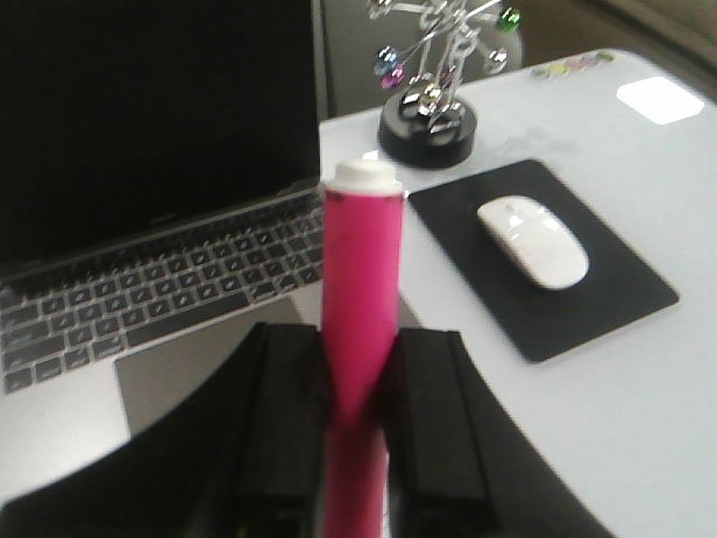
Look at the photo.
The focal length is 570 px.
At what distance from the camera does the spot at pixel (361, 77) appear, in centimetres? 81.2 centimetres.
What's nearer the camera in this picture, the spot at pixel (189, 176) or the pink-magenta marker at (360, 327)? The pink-magenta marker at (360, 327).
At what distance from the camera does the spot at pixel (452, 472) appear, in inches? 3.1 inches.
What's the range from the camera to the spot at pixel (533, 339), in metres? 0.460 metres.
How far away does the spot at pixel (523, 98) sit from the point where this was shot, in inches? 27.6 inches.
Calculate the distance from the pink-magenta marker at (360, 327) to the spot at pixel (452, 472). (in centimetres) 3.4 centimetres.
